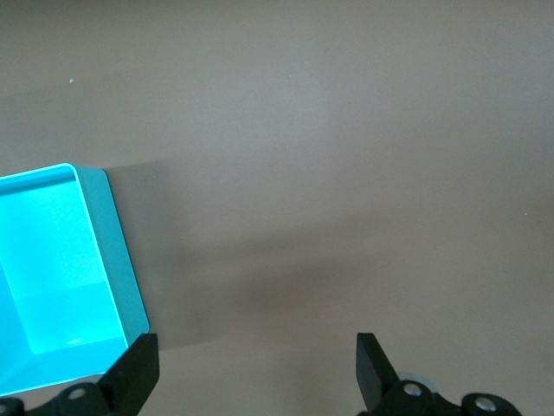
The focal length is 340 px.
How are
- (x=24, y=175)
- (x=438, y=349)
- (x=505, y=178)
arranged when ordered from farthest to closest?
(x=438, y=349)
(x=505, y=178)
(x=24, y=175)

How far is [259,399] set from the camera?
0.634 metres

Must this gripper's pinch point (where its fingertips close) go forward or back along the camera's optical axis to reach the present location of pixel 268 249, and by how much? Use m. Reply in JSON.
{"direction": "forward", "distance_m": 0.422}

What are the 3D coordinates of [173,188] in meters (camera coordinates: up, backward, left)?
(0.039, -0.566, 0.179)

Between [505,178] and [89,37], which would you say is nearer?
[89,37]

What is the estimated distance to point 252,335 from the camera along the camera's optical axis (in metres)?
0.613

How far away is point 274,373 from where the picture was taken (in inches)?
24.64

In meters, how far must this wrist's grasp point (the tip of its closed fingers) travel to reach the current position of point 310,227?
0.423

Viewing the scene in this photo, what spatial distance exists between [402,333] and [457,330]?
102mm

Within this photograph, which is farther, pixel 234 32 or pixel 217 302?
pixel 217 302

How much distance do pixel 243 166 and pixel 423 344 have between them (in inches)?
18.27

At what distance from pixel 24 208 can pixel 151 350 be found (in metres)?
0.571

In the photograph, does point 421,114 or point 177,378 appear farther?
point 177,378

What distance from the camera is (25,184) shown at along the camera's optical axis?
1.757 ft

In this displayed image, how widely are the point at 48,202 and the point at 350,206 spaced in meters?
0.515

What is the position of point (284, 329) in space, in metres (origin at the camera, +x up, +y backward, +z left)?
(-0.215, -0.612, -0.008)

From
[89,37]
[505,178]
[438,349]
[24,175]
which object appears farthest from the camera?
[438,349]

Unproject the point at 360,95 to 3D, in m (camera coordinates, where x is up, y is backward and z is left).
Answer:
(0.189, -0.546, -0.132)

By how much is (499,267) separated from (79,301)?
756 mm

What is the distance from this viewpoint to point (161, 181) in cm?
56.4

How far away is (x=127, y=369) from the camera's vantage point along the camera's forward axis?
0.397 ft

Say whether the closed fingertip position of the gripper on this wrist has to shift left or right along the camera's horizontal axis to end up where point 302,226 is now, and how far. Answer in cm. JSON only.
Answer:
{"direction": "right", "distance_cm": 5.0}

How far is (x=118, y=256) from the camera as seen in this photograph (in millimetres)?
539

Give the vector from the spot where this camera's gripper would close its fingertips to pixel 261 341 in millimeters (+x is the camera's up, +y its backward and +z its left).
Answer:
(-177, -451, 22)

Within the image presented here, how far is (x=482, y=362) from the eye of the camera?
0.629 metres

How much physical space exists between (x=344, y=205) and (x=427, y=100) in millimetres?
219

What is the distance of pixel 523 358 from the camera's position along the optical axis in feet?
2.063
